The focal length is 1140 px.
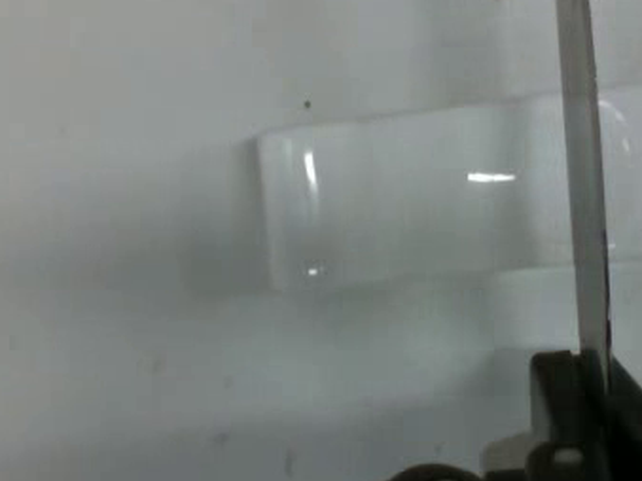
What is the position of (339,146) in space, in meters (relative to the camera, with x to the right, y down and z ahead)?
(0.003, -0.016, 0.198)

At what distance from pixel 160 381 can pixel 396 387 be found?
4.5 centimetres

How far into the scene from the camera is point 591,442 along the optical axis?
0.157 meters

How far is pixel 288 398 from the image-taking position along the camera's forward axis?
21.3 centimetres

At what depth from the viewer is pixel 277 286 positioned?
0.201 m

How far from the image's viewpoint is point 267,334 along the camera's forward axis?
0.214m

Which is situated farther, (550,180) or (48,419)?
(48,419)

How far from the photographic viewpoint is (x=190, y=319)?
0.711 ft

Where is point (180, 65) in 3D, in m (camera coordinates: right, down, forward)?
(-0.026, -0.032, 0.217)

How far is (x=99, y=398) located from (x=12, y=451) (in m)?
0.020

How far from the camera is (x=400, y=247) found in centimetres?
19.6

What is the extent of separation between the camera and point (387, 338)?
209 millimetres

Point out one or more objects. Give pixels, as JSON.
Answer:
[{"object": "blade", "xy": [578, 141]}]

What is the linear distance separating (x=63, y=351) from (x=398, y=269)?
0.069 meters

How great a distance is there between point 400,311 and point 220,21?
0.063 metres

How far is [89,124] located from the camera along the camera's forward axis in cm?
22.0
